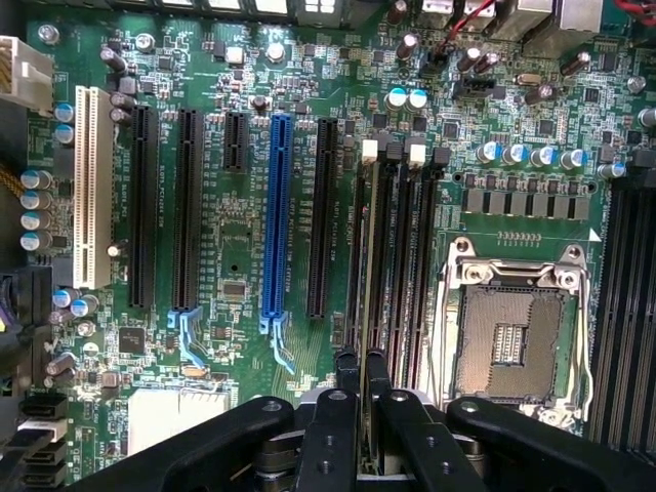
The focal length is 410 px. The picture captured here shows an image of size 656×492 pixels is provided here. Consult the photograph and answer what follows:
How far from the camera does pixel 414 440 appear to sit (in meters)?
0.086

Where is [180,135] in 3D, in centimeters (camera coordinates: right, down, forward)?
(-6.4, -5.0, 17.5)

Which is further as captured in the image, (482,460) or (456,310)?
(456,310)

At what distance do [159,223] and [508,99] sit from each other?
174 mm

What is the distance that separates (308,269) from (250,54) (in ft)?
0.334

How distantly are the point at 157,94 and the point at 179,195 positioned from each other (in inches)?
1.90

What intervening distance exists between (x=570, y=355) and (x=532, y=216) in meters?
0.073

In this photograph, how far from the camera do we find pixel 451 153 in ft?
0.623

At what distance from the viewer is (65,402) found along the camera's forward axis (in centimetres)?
19.1

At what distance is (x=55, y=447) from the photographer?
0.190 metres

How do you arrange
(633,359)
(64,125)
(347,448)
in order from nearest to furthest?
(347,448) → (64,125) → (633,359)

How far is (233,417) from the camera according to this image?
0.096m

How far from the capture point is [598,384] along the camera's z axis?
0.661 ft

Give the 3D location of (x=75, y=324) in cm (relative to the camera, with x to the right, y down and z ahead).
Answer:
(-12.0, 3.5, 19.0)

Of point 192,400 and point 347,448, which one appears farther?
point 192,400

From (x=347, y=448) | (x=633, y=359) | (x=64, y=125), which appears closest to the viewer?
(x=347, y=448)

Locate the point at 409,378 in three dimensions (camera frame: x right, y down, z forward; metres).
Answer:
(0.040, 0.062, 0.195)

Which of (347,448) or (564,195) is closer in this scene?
(347,448)

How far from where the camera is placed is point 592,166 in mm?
193

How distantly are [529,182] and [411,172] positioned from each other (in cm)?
5.9

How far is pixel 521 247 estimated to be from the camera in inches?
7.66

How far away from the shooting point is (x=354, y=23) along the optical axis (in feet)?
0.596
